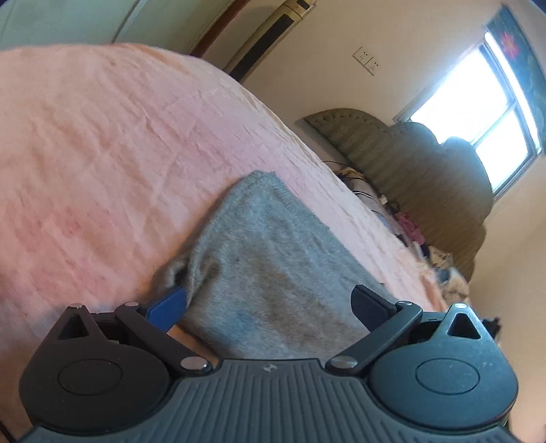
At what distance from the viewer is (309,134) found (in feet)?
4.619

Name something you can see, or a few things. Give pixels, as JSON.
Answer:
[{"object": "bright window", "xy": [478, 102]}]

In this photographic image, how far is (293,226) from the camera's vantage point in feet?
1.023

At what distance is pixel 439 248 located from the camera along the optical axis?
1693 millimetres

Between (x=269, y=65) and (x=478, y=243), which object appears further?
(x=478, y=243)

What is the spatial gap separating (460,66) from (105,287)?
1939 mm

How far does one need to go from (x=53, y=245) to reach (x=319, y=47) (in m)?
1.477

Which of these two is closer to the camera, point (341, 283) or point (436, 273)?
point (341, 283)

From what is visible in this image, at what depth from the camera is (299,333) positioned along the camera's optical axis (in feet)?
0.677

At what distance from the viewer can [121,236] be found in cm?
15.0

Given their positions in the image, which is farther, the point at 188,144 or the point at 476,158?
the point at 476,158

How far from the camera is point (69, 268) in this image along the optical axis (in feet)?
0.360

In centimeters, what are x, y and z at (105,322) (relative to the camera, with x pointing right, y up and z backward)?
(-6.2, -3.6, -7.9)

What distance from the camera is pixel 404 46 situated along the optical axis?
105.9cm

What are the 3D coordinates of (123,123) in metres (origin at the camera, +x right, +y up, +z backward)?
(-0.149, 0.107, -0.218)

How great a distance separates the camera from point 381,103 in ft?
4.162

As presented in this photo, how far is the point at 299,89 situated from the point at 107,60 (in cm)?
120.1

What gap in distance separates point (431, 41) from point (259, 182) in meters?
1.622
